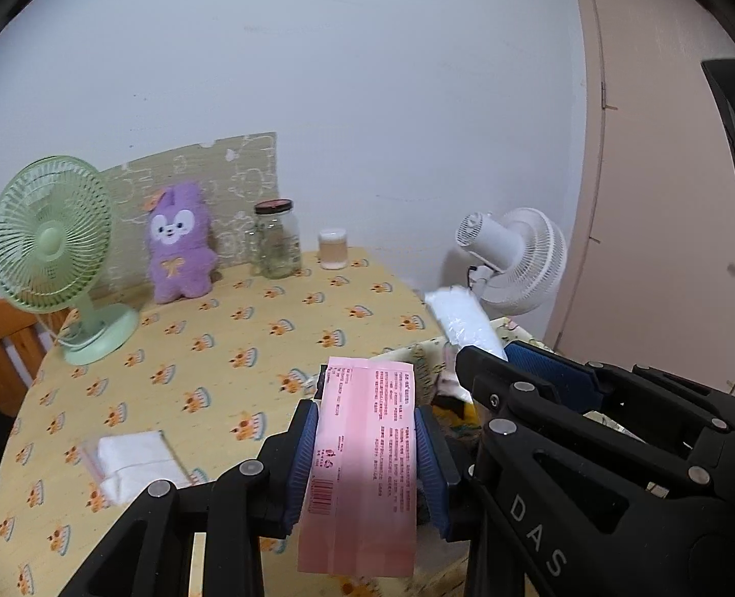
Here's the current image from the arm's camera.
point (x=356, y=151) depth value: 25.4 inches
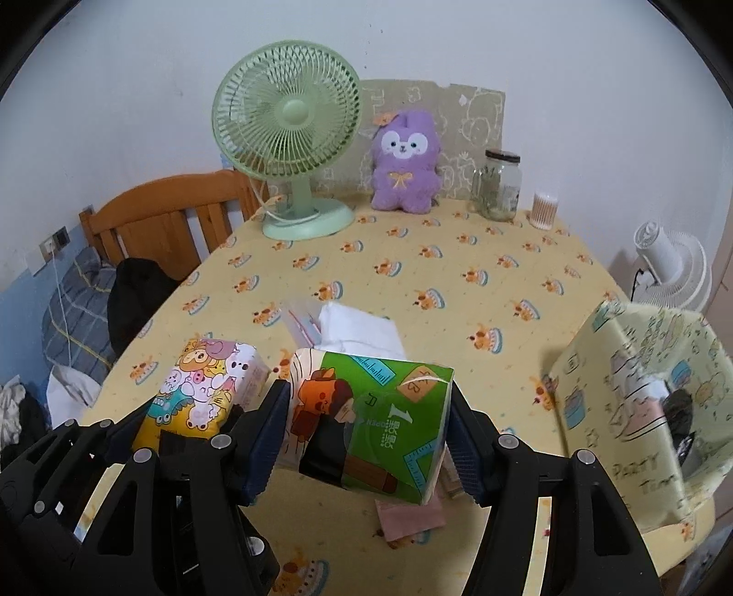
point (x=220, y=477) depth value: 2.3 inches
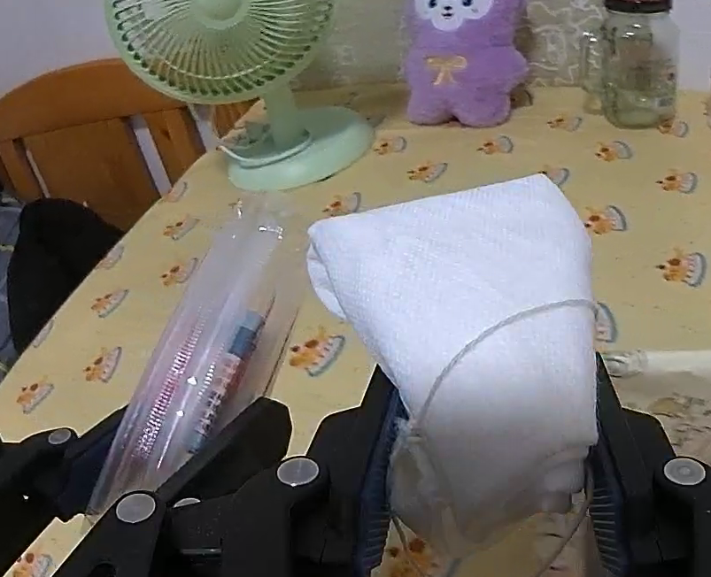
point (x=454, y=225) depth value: 4.4 inches
